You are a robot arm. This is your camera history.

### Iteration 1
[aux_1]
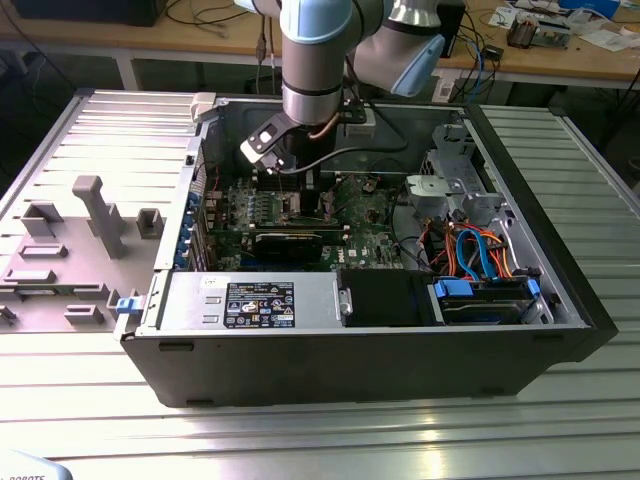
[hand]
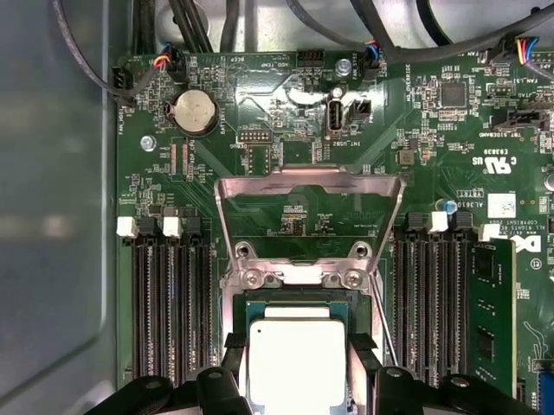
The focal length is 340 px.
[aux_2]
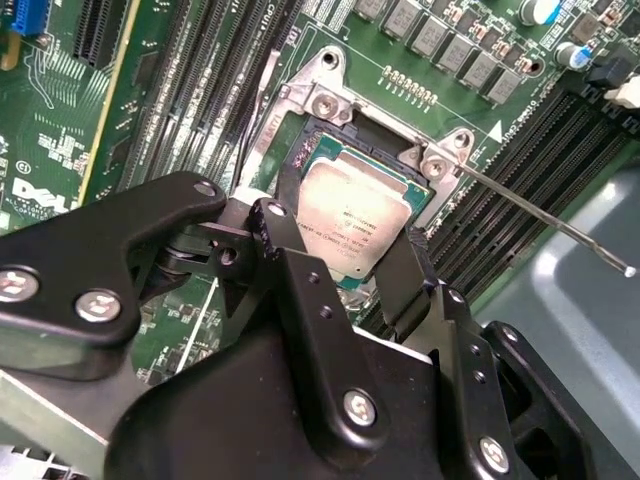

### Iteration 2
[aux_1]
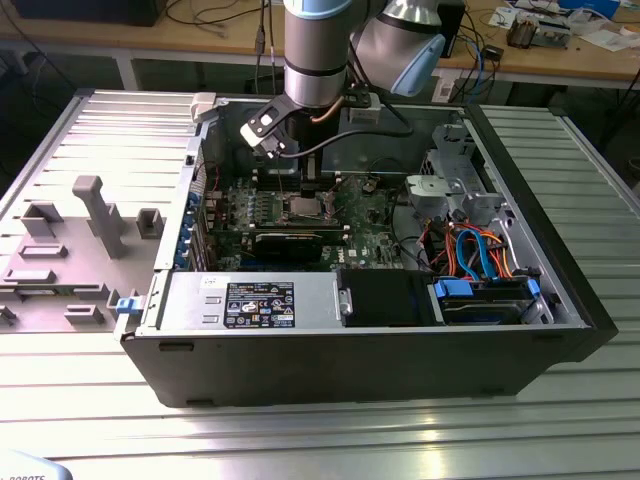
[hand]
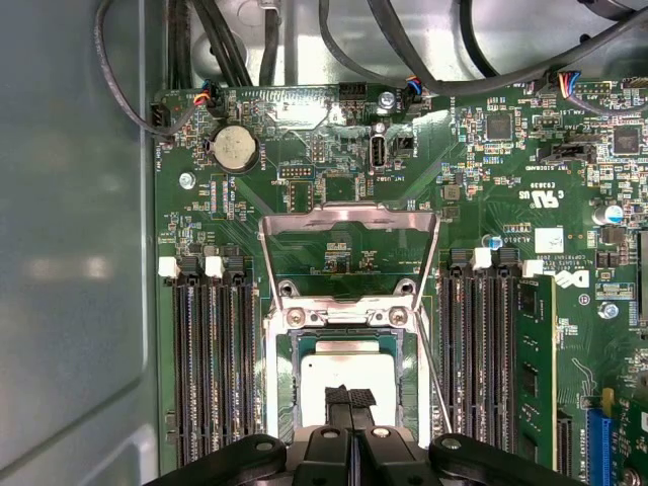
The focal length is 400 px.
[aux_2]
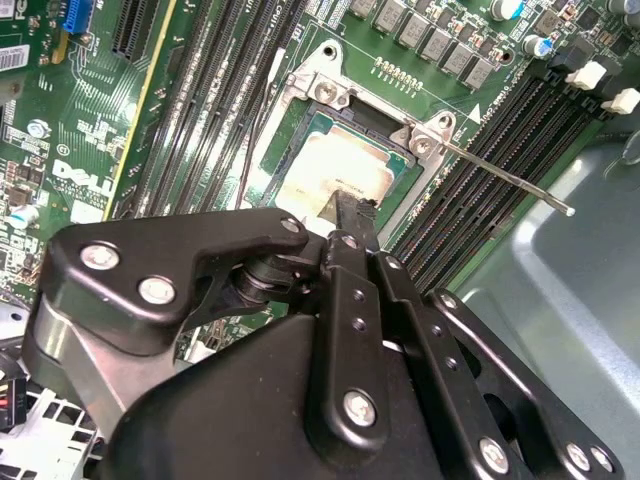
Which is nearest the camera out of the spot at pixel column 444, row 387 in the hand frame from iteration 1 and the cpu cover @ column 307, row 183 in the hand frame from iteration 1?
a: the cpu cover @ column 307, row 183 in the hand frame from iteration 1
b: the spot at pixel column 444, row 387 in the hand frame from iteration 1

b

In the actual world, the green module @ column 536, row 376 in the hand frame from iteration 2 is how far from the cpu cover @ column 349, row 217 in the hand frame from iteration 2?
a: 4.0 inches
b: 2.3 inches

a

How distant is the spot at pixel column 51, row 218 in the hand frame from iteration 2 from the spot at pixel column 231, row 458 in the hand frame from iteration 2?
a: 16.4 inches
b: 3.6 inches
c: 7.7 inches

b

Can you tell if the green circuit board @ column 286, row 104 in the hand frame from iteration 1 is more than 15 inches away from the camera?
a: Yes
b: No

b

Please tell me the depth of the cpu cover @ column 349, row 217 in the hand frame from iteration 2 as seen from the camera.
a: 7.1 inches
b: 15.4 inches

a

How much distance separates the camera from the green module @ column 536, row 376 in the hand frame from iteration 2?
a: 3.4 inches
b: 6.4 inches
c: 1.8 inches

b

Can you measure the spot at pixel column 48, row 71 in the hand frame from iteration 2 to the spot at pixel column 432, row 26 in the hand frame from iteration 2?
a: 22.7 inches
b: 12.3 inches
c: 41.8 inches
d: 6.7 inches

d

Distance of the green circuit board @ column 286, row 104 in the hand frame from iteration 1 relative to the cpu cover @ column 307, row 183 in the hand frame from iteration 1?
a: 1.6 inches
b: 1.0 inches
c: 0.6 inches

a

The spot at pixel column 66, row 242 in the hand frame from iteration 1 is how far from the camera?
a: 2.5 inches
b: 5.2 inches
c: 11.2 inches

b

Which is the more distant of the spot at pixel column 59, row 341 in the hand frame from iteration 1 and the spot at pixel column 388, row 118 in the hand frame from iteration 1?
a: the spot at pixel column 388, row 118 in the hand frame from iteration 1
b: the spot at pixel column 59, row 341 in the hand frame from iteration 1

a

